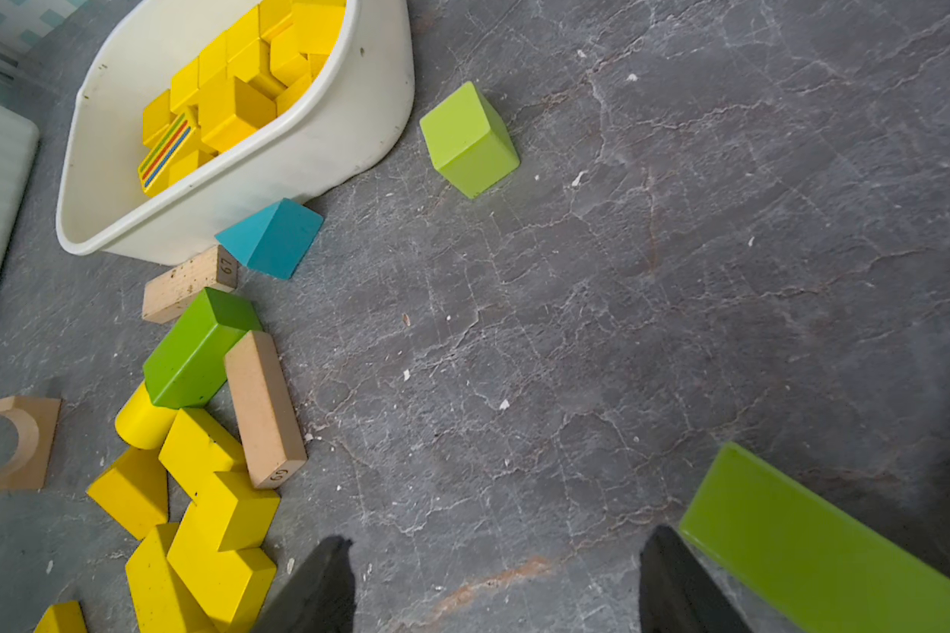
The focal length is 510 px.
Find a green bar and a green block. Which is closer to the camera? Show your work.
Green bar: at (185, 373), depth ≈ 28.0 cm
Green block: at (869, 601), depth ≈ 12.1 cm
Compare the depths: 12.1 < 28.0
Closer: green block
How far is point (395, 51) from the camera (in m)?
0.262
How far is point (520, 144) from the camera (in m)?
0.242
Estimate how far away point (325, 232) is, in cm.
29.3
